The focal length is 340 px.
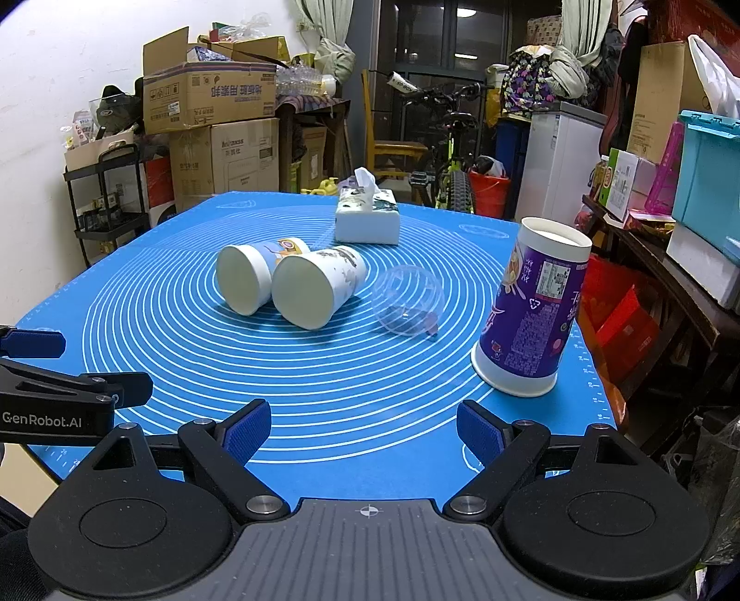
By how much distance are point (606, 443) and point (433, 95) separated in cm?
159.1

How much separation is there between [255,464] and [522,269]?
21.4 centimetres

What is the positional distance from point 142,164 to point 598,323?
5.262 ft

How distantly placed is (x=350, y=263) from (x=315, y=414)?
0.486 feet

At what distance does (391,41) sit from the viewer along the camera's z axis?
208.9 cm

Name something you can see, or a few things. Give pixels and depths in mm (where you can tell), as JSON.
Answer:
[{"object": "tissue box", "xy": [367, 217], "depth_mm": 453}, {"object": "clear plastic cup", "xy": [407, 301]}, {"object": "purple paper cup", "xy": [536, 309], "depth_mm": 218}]

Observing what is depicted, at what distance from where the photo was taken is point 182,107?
0.795m

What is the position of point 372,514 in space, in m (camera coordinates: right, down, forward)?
(0.001, 0.033, 0.055)

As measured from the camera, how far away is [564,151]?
1.125m

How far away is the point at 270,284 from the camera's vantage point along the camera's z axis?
0.303m

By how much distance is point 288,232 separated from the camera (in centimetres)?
51.0

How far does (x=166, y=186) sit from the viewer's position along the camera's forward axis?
1.081 m

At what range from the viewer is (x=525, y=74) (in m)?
1.484

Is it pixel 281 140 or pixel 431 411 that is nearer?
pixel 431 411

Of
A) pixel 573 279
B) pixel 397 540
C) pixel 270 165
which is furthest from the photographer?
pixel 270 165

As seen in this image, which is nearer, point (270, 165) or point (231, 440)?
point (231, 440)

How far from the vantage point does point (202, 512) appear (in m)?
0.050

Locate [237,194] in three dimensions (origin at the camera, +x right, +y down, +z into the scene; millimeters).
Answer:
(-295, -298, 707)
